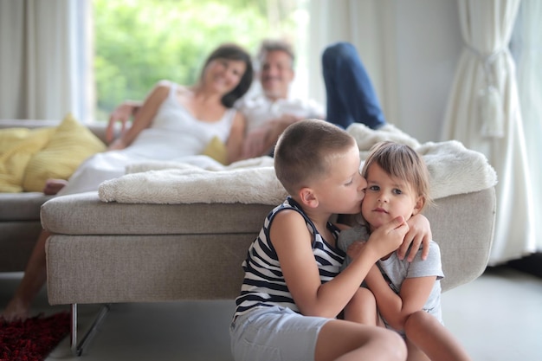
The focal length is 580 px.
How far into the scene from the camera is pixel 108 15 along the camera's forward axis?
7.04 meters

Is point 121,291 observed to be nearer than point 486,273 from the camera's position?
Yes

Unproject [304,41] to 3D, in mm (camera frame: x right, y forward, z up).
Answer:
(211, 3670, 875)

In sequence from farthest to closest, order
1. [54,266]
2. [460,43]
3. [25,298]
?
[460,43], [25,298], [54,266]

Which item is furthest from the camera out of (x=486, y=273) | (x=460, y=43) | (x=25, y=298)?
(x=460, y=43)

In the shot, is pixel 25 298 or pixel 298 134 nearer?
pixel 298 134

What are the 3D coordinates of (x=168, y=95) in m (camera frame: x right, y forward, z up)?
(-0.52, 2.96, 0.43)

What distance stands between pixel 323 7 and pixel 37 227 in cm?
216

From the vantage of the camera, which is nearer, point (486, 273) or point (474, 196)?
point (474, 196)

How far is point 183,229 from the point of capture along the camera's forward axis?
160 cm

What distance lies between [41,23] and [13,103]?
0.54 m

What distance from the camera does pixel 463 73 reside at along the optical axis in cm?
292

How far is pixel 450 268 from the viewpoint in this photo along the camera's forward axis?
163 cm

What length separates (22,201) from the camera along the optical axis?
2.17m

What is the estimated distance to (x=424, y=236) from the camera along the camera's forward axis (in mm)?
1345

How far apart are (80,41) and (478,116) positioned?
2603 millimetres

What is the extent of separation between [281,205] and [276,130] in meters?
1.26

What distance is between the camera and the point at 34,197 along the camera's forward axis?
220 cm

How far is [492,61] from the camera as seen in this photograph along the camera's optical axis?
9.03 feet

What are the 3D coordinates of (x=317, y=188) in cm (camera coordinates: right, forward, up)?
(11, 132, -2)

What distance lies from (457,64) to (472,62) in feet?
1.02

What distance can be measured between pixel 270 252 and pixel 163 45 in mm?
6239

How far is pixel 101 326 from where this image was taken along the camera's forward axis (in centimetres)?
192
